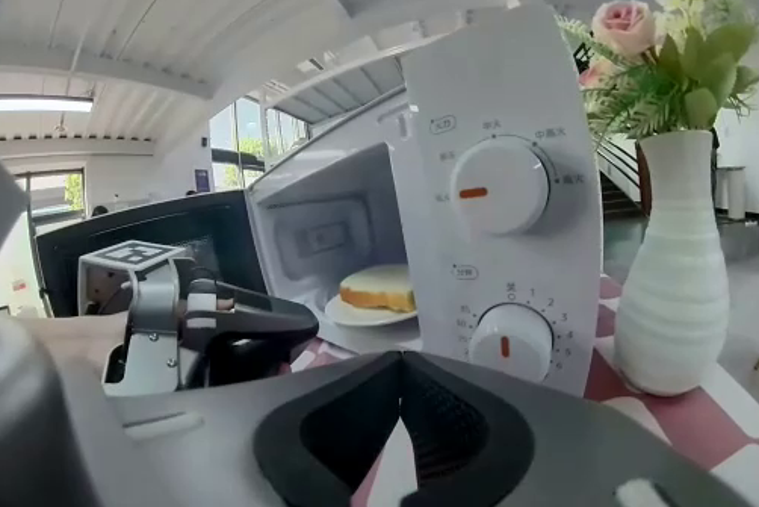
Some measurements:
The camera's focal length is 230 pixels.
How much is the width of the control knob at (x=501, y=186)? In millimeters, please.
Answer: roughly 38 mm
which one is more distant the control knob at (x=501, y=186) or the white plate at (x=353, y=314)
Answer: The white plate is the more distant one.
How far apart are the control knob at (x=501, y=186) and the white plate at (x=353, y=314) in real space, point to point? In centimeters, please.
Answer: That's roughly 21.6 cm.
